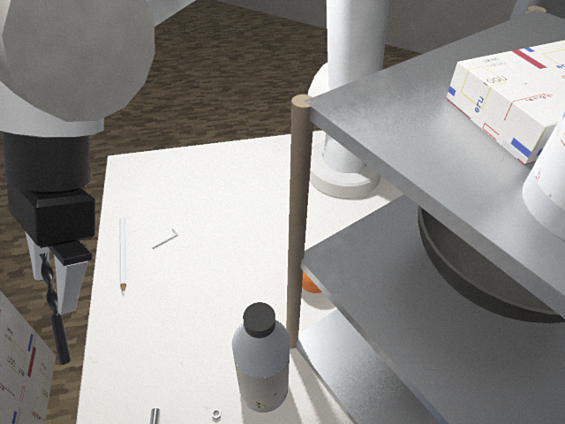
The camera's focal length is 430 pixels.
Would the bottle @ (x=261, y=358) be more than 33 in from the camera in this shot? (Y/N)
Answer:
N
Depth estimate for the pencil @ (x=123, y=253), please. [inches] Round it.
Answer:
25 in
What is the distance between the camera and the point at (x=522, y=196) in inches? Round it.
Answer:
9 in
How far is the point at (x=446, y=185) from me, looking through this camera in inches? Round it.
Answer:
9 in
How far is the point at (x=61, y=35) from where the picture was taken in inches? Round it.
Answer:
10 in
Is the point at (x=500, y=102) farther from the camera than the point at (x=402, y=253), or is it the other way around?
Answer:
The point at (x=402, y=253)
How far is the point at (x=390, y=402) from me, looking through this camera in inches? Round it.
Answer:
19 in
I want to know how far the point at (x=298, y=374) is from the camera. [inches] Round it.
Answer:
21 in
